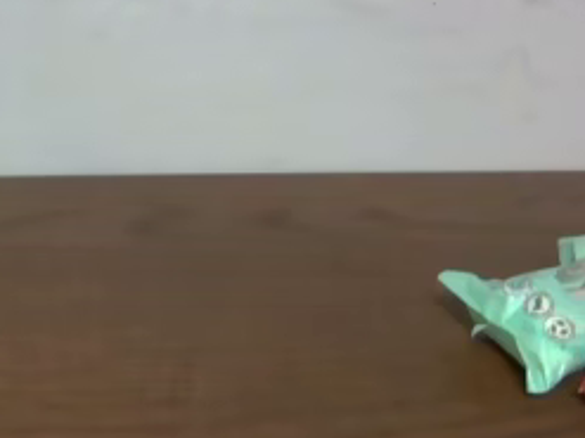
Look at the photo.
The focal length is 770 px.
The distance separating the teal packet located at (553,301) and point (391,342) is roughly 8 cm.
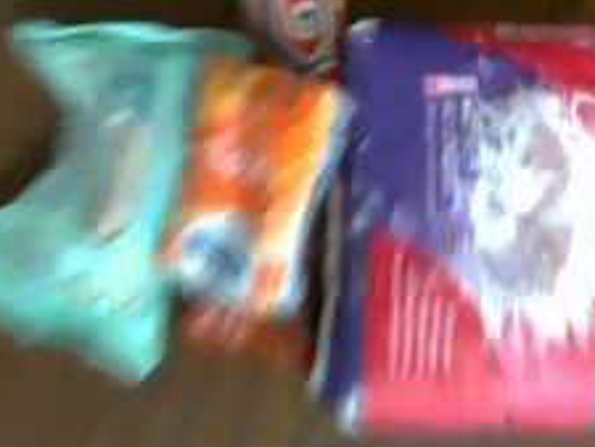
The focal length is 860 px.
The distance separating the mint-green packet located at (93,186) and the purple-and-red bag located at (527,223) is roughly 14 cm.
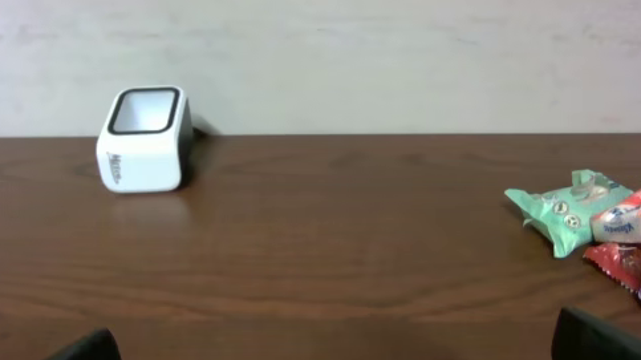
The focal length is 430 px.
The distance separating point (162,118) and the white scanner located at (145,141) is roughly 4 cm.
